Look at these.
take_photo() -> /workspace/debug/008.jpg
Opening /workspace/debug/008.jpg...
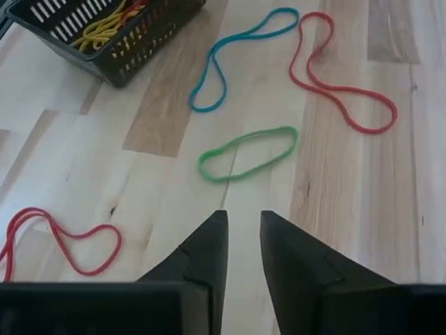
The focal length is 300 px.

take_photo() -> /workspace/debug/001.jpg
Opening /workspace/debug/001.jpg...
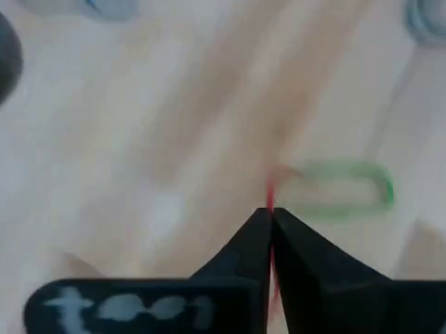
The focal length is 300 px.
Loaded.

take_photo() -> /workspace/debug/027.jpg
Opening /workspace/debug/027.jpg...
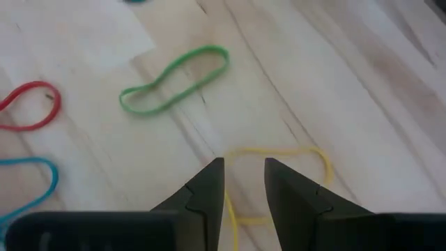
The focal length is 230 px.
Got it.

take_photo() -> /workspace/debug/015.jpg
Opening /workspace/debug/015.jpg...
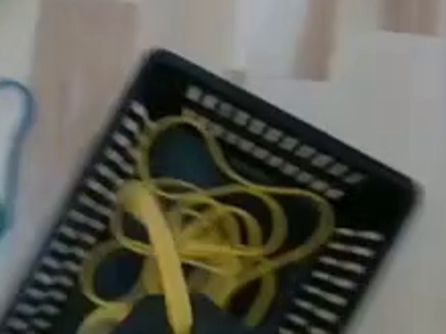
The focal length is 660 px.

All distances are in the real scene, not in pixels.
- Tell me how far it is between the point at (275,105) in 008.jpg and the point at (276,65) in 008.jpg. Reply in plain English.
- Looks like 4.2 cm.
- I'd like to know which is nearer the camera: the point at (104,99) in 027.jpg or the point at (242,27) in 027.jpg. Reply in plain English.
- I'd say the point at (104,99) in 027.jpg.
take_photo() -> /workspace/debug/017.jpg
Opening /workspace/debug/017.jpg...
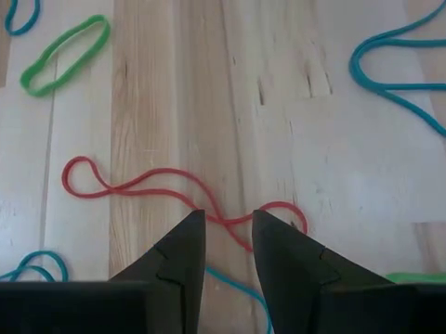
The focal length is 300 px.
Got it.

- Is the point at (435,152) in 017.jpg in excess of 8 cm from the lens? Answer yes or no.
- Yes.
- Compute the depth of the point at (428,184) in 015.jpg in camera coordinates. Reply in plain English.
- About 30.0 cm from the camera.
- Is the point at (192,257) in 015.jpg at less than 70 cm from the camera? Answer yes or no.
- Yes.
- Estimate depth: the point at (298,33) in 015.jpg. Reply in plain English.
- Approximately 30.6 cm.
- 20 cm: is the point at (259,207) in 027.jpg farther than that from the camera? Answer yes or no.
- No.
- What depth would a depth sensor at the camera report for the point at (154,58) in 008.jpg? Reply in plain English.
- Roughly 27.4 cm from the viewpoint.
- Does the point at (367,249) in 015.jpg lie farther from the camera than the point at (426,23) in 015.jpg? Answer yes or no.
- No.
